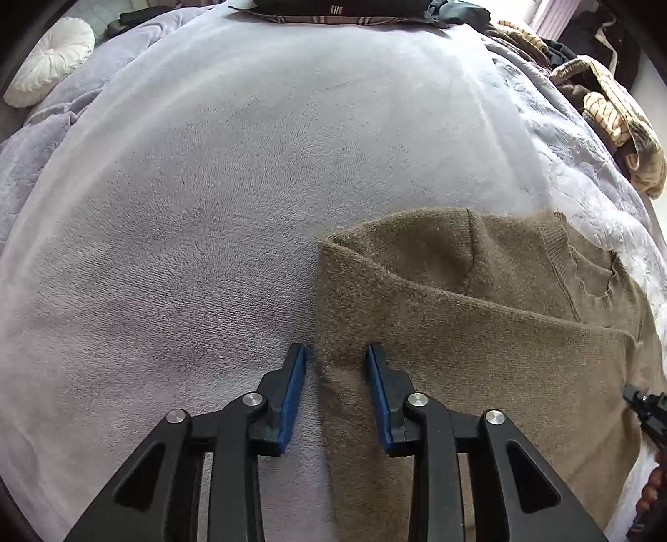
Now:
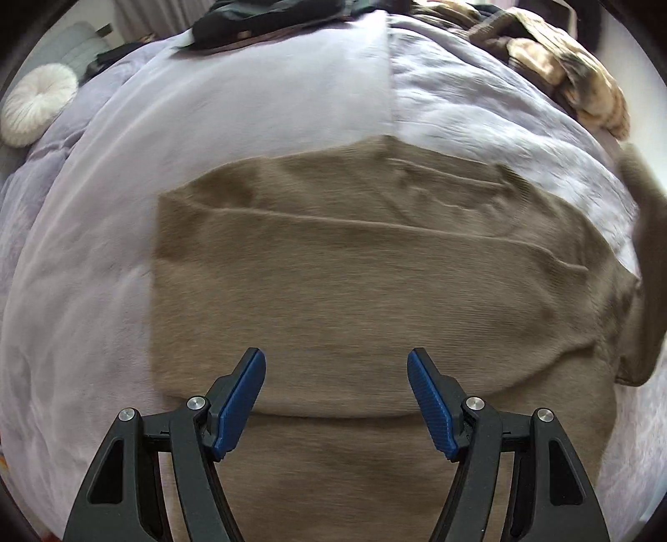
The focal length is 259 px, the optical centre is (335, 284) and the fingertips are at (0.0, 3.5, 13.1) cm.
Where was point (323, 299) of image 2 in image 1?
[531, 403]
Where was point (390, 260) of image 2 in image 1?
[570, 358]
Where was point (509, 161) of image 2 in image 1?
[614, 247]
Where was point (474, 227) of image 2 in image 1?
[601, 317]
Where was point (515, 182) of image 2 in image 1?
[618, 270]
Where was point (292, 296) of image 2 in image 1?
[509, 404]
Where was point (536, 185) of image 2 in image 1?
[626, 271]
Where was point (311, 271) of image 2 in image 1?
[524, 375]
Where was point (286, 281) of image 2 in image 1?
[505, 388]
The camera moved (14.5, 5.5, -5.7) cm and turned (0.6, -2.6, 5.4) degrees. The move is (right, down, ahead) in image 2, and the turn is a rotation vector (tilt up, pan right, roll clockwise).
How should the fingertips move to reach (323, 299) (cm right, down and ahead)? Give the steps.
In image 1: (531, 403)
Lens distortion: too large to triangulate
Depth by eye ≈ 16.3 cm
Right of the camera = (x - centre x) × depth / focal length = (323 - 335) × 16.3 / 259 = -0.8 cm
Down from the camera = (y - centre y) × depth / focal length = (299 - 284) × 16.3 / 259 = 0.9 cm
From the fingertips = (right, down, depth) - fingertips = (-0.8, 0.9, 16.3) - (0.0, 3.5, 13.1) = (-0.8, -2.6, 3.2) cm
If I closed now, would that point be between the fingertips? no
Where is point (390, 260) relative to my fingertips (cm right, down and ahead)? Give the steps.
In image 1: (570, 358)
Lens distortion: too large to triangulate
Depth by eye ≈ 17.2 cm
Right of the camera = (x - centre x) × depth / focal length = (390 - 335) × 17.2 / 259 = 3.7 cm
Down from the camera = (y - centre y) × depth / focal length = (260 - 284) × 17.2 / 259 = -1.6 cm
From the fingertips = (right, down, depth) - fingertips = (3.7, -1.6, 17.2) - (0.0, 3.5, 13.1) = (3.7, -5.1, 4.1) cm
If I closed now, would that point be between the fingertips? no
